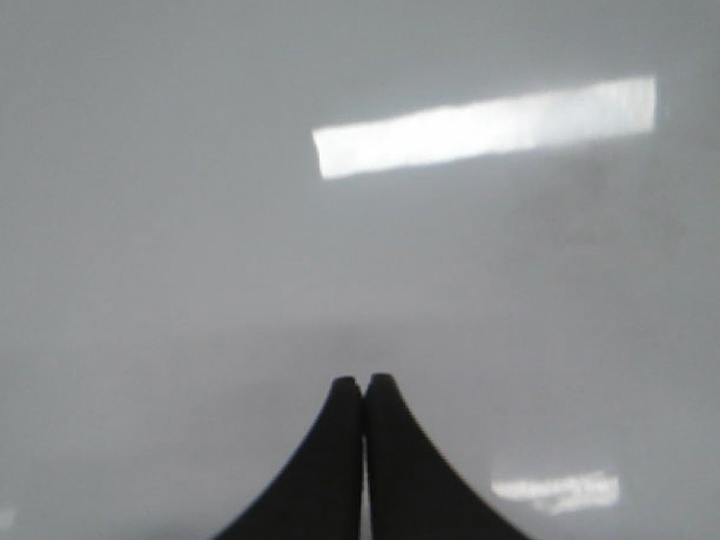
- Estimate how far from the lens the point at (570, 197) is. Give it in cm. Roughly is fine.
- 18 centimeters.
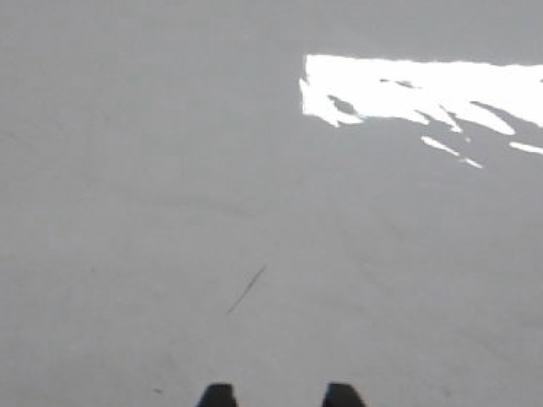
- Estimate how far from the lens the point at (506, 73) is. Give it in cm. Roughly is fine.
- 23 centimeters.
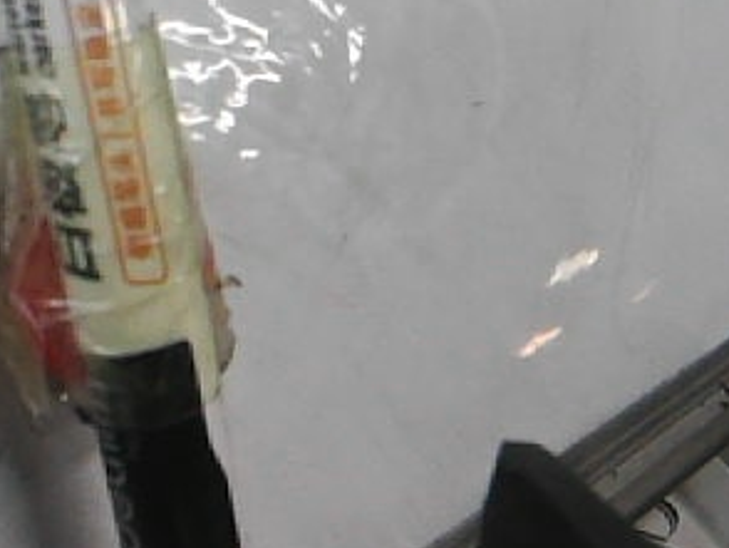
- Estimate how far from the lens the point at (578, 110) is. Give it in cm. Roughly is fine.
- 25 centimeters.
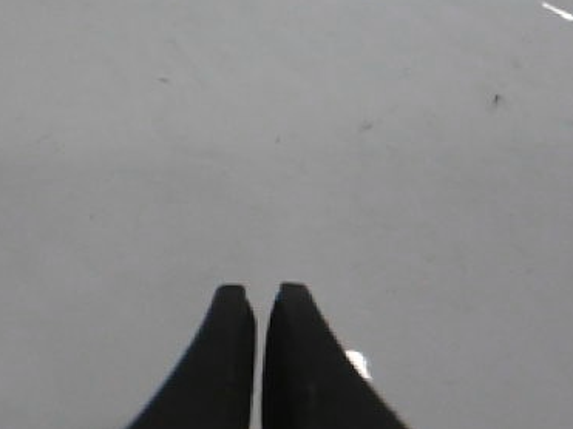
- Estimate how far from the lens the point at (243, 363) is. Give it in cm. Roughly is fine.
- 9 centimeters.
